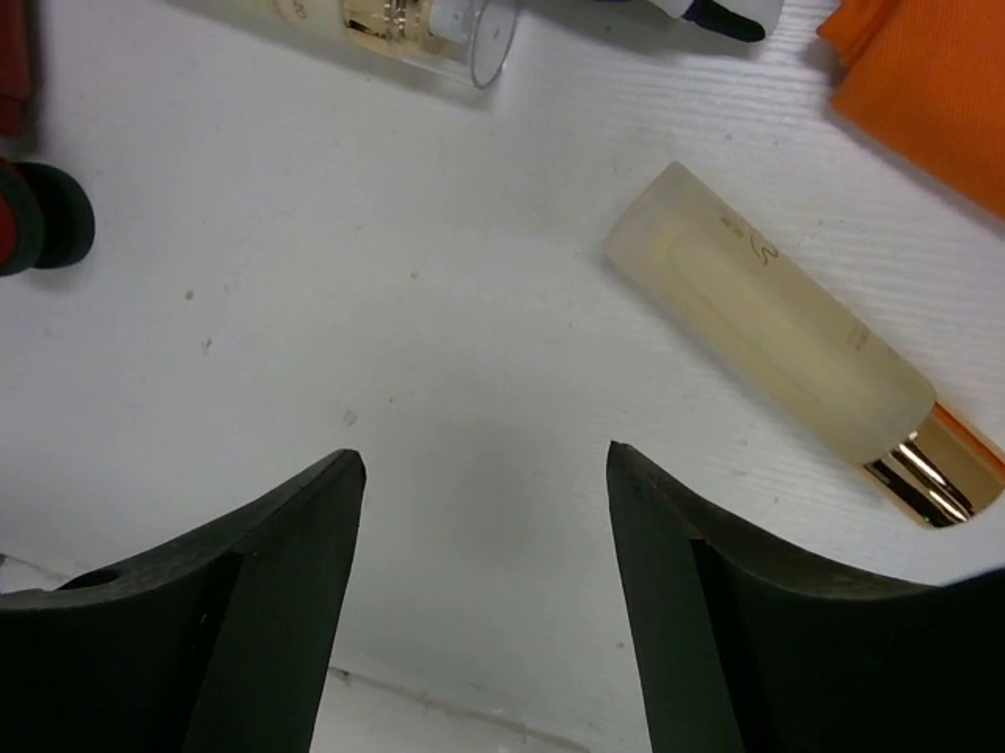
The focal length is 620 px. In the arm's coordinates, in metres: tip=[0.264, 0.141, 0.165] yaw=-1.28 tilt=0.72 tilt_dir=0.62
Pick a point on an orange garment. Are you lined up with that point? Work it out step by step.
Orange garment: at (922, 87)
Spot straight below the gripper: (579, 364)
Error right in the picture ~ 0.116 m
Error up in the picture ~ 0.100 m
Picture right, in the arm's axes = (cos(yaw), sin(yaw)) = (cos(-1.28), sin(-1.28)) = (0.287, -0.958)
Picture up, in the arm's axes = (-sin(yaw), cos(yaw)) = (0.958, 0.287)
Move = error right * picture right + error up * picture up = 0.116 * (0.287, -0.958) + 0.100 * (0.958, 0.287) = (0.129, -0.082) m
Target = tip + move = (0.264, 0.141) + (0.129, -0.082) = (0.393, 0.059) m
Length of the move = sqrt(0.129**2 + (-0.082)**2) = 0.153 m
Lined up (within 0.02 m)? 0.153 >= 0.02, so no
